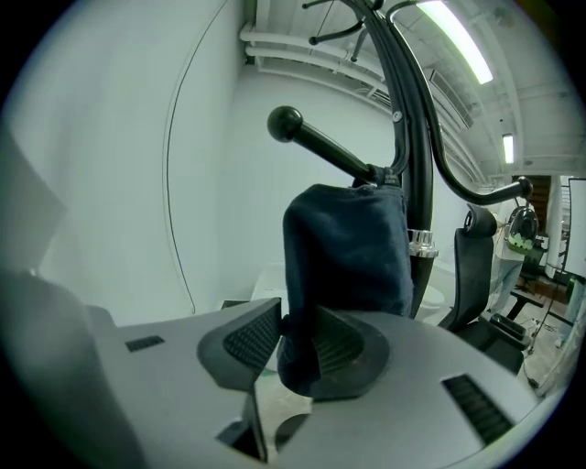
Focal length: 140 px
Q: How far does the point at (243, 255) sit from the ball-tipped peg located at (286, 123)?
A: 54.0 inches
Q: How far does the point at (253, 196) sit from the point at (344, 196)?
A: 50.8 inches
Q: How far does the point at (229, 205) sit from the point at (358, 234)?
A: 53.0 inches
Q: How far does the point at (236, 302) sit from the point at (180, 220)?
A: 42.1 inches
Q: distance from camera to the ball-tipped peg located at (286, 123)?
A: 3.2 inches
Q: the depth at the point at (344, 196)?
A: 3.7 inches
